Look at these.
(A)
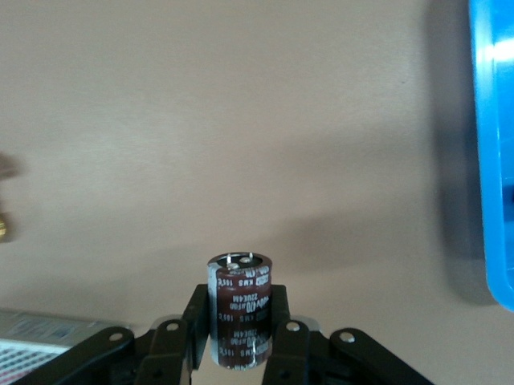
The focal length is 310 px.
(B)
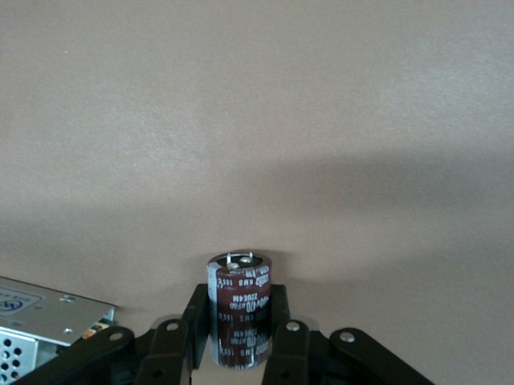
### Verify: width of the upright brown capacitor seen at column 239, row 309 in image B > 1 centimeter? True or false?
true

